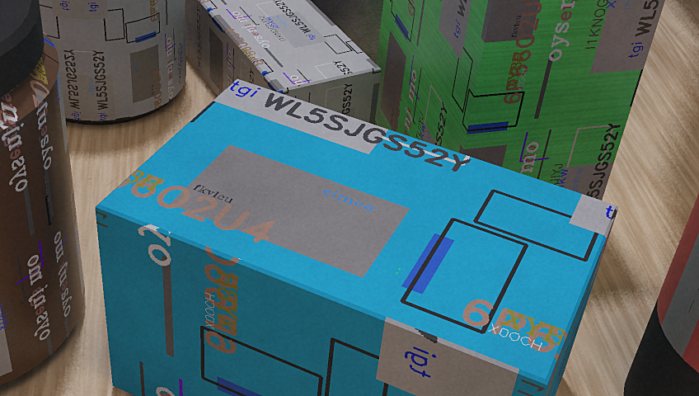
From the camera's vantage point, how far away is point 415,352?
24.3 centimetres

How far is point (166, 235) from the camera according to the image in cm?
25.9

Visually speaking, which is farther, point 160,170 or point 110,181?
point 110,181

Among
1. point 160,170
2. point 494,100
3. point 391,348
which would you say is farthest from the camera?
point 494,100

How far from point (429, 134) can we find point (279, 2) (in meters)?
0.109

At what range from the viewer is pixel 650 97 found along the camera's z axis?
47.5cm

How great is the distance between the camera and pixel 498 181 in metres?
0.288

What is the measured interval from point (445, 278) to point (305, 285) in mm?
36

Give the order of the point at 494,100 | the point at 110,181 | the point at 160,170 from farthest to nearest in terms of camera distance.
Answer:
1. the point at 110,181
2. the point at 494,100
3. the point at 160,170

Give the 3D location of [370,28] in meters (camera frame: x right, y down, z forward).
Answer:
(0.010, -0.078, 0.457)

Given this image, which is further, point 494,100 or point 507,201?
point 494,100

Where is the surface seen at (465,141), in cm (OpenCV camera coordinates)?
(4.0, -1.9, 34.0)

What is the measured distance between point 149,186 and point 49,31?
5.71 inches

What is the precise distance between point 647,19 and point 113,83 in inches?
8.27

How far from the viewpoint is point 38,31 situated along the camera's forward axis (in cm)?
26.4

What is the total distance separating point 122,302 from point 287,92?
0.130 meters

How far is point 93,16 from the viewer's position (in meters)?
0.383

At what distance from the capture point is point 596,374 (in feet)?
1.092

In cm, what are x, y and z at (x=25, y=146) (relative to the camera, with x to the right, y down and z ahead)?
(-8.6, -1.4, 26.4)

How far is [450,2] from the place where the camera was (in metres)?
0.339

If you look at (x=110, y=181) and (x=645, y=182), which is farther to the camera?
(x=645, y=182)

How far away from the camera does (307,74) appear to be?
1.288 feet

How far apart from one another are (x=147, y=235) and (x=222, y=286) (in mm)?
24
